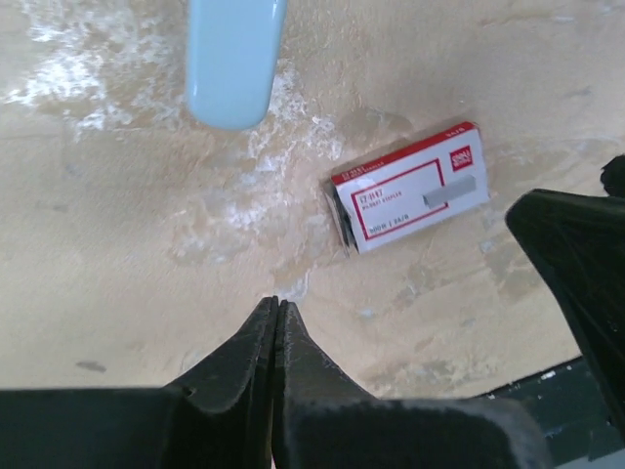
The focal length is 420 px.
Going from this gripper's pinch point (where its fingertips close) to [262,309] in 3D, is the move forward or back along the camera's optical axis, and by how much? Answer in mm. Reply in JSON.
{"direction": "back", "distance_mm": 18}

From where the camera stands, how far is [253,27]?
0.402 feet

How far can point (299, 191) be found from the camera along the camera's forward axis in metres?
0.20

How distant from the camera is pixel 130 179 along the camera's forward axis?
0.18 metres

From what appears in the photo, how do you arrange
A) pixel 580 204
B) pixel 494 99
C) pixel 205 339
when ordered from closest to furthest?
pixel 580 204 < pixel 494 99 < pixel 205 339

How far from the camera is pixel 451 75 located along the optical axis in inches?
7.30

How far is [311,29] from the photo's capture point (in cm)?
16.5

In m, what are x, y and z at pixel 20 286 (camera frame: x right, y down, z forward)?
(-0.135, 0.024, 0.188)

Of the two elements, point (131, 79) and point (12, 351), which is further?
point (12, 351)

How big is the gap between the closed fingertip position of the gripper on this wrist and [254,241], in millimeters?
61

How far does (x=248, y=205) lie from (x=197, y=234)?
28 millimetres

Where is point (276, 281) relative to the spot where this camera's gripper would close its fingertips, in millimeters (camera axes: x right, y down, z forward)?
(-7, -1, 68)

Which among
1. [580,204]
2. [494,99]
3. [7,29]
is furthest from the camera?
[494,99]

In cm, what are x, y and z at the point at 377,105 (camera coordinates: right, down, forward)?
(2.8, -5.7, 18.5)

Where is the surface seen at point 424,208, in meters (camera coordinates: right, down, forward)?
(0.053, -0.012, 0.200)

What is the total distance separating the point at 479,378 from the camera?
28.7 cm

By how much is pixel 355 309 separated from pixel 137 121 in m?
0.15

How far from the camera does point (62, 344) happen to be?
207mm

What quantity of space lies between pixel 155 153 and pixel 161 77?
3.1 cm

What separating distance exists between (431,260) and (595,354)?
0.421ft

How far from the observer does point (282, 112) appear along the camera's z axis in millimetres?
178

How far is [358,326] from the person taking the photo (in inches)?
9.53

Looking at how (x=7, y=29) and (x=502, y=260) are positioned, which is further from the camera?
(x=502, y=260)

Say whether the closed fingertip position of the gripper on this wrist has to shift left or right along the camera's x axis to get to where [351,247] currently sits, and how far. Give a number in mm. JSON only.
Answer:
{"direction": "right", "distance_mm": 32}

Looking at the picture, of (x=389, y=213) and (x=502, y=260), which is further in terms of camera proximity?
(x=502, y=260)

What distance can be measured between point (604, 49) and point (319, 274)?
169mm
